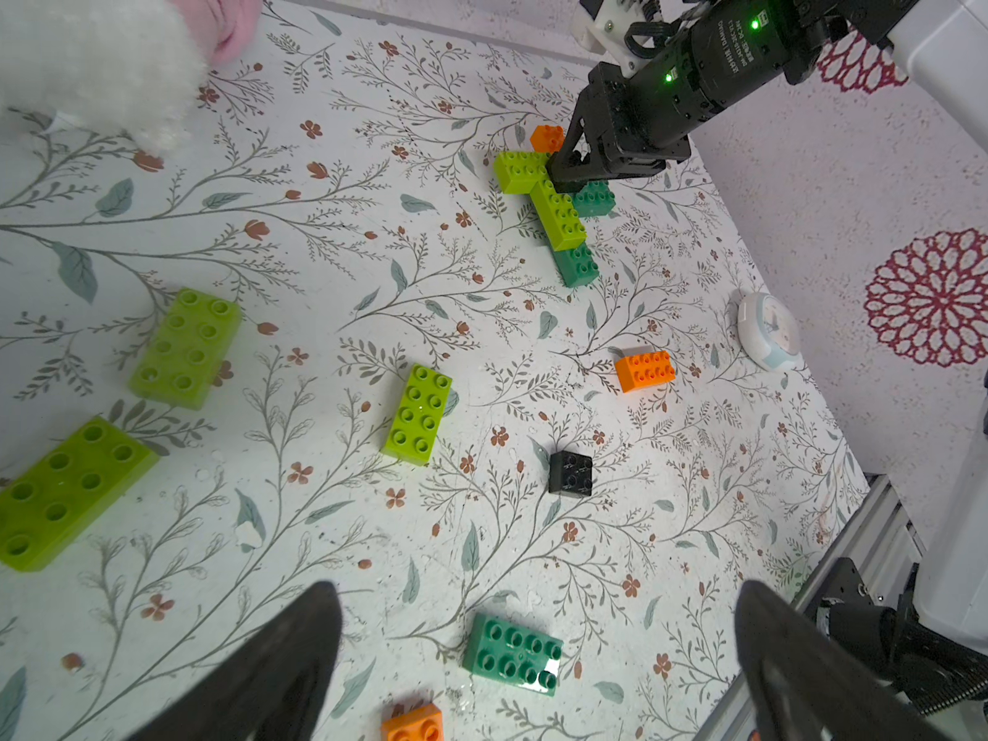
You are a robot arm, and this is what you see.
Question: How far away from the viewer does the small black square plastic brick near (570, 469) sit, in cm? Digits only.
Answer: 34.9

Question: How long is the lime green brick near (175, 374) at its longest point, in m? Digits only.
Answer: 0.066

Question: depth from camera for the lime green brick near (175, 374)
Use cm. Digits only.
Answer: 24.2

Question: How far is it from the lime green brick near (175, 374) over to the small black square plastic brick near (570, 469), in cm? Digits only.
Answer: 27.1

